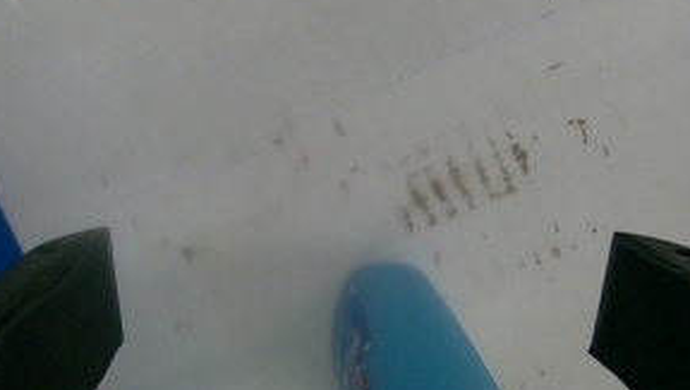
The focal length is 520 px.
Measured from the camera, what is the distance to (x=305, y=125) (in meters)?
0.268

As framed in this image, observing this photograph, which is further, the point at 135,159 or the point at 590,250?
the point at 590,250

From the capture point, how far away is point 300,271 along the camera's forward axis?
27.8 centimetres

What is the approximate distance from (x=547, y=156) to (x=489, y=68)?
0.180 ft

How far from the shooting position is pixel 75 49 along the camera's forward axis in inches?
10.03

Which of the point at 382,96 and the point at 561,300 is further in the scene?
the point at 561,300

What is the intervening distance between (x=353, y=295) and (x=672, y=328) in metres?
0.179

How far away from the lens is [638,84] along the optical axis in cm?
27.7

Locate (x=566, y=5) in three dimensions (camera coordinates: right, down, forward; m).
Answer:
(0.109, -0.093, 0.269)

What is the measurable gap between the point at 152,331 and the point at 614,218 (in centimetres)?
25.7

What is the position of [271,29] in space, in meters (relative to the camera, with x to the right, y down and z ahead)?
(-0.037, -0.082, 0.261)

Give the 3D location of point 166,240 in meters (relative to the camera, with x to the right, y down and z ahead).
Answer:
(-0.096, 0.024, 0.271)

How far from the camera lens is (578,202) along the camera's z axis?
28.4 centimetres

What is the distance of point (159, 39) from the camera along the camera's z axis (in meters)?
0.257

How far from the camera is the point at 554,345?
29.6 cm

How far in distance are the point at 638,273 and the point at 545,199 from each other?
0.203 m

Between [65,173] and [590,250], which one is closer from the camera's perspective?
[65,173]

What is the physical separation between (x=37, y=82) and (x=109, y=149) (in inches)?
1.94

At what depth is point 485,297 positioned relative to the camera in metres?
0.288

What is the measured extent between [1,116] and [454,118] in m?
0.234

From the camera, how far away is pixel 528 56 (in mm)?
271
